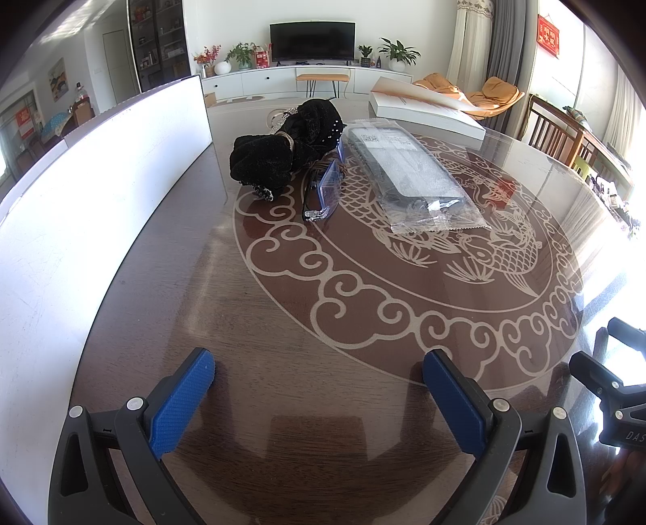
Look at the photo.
Depth of pixel [418, 358] from the viewer in cm?
11.6 cm
Is pixel [261, 431] nearer the camera than pixel [105, 274], or is it the reverse?
pixel [261, 431]
depth check: pixel [410, 309] vs pixel [231, 169], which is farther
pixel [231, 169]
